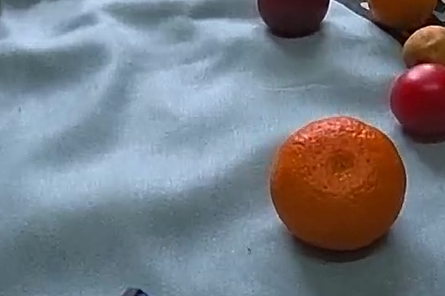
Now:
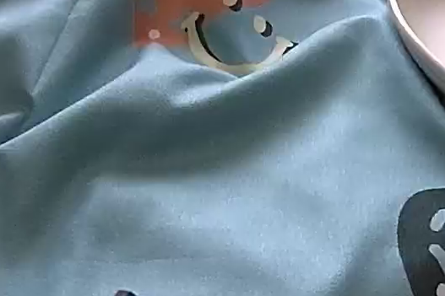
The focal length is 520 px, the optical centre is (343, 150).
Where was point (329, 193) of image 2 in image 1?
out of view
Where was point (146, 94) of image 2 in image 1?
out of view
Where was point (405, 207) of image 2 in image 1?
out of view
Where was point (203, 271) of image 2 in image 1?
out of view
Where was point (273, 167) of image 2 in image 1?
out of view
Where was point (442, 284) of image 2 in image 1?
out of view
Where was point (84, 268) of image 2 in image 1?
out of view
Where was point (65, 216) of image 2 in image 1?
out of view
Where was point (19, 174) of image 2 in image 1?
out of view
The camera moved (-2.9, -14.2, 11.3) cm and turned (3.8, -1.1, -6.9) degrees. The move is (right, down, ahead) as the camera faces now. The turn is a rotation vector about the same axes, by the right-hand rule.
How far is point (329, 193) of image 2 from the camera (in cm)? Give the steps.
In image 1: out of view, so can't triangulate
Estimated depth ≈ 22.4 cm
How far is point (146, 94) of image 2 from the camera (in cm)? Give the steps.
In image 1: out of view, so can't triangulate
Estimated depth ≈ 21.8 cm
